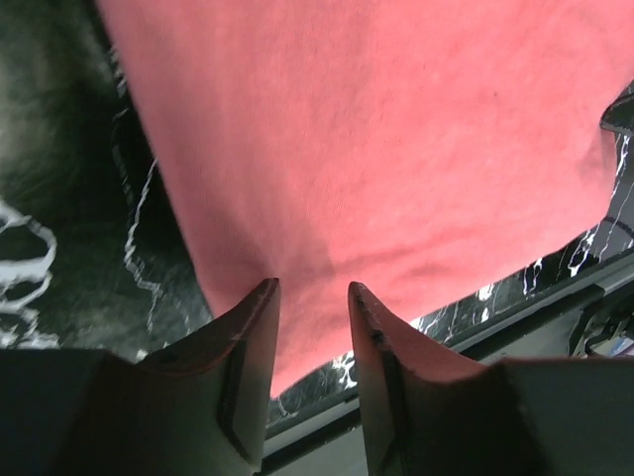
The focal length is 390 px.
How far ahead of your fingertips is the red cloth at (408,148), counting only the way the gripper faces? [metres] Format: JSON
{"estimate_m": 0.045}
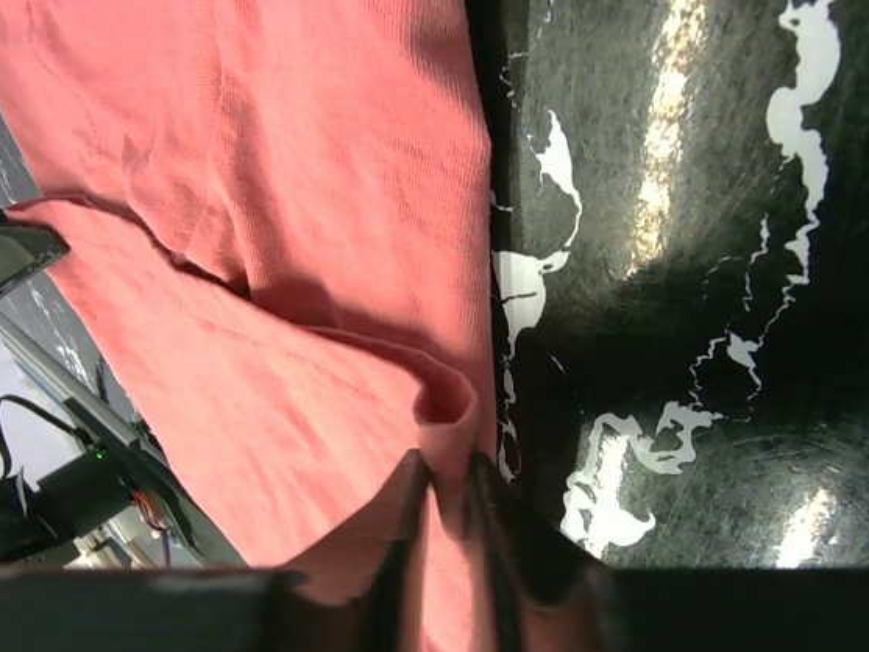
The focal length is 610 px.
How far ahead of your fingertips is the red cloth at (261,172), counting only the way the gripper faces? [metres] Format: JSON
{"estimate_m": 0.055}
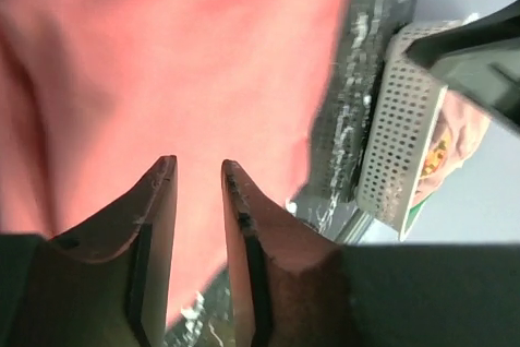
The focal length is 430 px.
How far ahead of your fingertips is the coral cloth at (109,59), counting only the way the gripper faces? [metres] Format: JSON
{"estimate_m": 0.033}
